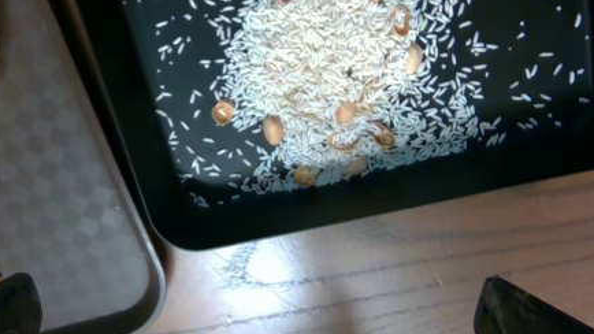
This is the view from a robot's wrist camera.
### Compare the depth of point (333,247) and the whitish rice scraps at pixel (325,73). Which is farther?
point (333,247)

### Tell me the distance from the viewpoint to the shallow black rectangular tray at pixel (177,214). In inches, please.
10.6in

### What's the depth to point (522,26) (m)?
0.254m

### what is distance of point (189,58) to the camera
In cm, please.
25.2cm

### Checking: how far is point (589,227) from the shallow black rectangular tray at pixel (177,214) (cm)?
25.9cm

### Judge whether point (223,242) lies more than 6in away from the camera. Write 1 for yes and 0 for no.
1

